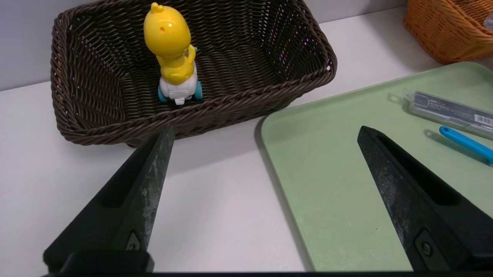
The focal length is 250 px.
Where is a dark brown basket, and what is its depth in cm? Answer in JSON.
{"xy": [307, 77], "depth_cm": 26.6}
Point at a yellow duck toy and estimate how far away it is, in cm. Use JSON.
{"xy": [171, 58], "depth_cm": 29.3}
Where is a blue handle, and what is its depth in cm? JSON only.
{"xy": [466, 144], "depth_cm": 31.8}
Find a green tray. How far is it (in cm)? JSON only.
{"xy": [346, 192], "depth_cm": 30.4}
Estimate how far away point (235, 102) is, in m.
0.249
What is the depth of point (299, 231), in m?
0.281
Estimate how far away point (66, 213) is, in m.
0.294
